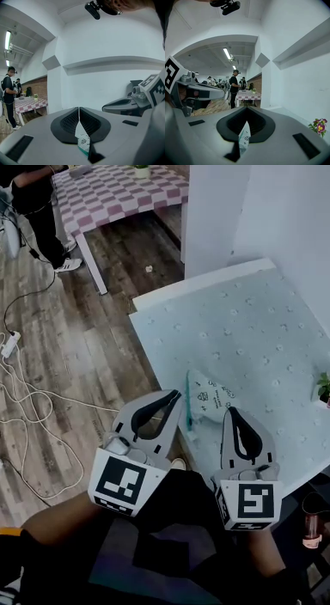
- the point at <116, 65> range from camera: 668mm.
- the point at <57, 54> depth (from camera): 699mm.
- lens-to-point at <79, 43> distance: 717mm.
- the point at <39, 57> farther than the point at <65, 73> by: 398mm.
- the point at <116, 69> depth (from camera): 669mm.
